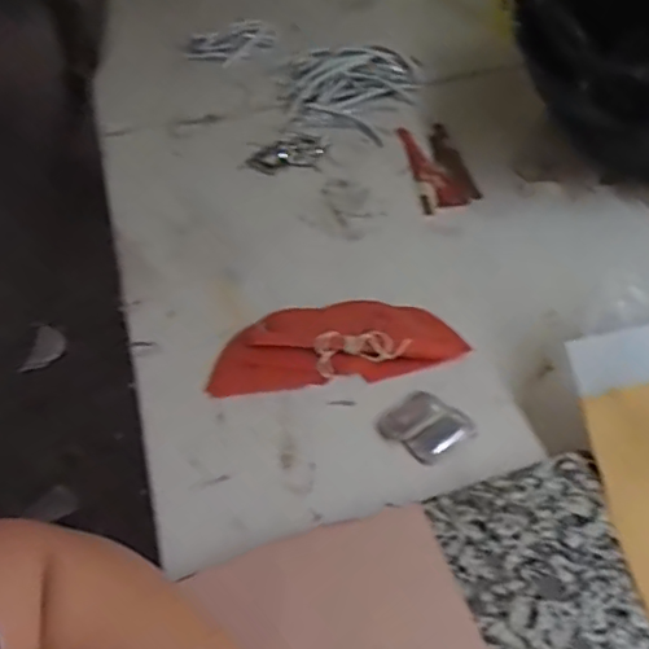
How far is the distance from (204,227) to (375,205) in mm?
165

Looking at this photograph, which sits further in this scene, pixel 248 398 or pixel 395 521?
pixel 248 398

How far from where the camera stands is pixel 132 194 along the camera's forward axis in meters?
0.74

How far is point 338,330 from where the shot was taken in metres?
0.58

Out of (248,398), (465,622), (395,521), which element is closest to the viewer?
(465,622)

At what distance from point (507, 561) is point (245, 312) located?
0.30m

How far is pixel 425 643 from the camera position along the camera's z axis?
407mm

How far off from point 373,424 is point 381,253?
0.19 meters

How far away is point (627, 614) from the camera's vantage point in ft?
1.34

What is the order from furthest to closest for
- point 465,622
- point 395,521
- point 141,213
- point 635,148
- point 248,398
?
point 141,213
point 635,148
point 248,398
point 395,521
point 465,622

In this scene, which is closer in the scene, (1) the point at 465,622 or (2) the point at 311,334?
(1) the point at 465,622

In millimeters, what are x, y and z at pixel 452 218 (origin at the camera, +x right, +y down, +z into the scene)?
(122, -101, 702)

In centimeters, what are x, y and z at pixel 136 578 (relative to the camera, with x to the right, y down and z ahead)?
(-9.8, 13.3, 38.1)

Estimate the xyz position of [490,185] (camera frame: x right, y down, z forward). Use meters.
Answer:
(0.163, -0.136, 0.726)

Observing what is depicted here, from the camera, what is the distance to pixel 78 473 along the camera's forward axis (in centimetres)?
155.4

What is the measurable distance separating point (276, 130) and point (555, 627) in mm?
594

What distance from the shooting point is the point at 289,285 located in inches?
25.04

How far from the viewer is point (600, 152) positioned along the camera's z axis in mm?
639

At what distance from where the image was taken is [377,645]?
40.7 centimetres

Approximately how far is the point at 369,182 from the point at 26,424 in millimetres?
1089

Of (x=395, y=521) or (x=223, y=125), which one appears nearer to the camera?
(x=395, y=521)

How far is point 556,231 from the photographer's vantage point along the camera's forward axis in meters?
0.68

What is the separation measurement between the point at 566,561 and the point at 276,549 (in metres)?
0.17
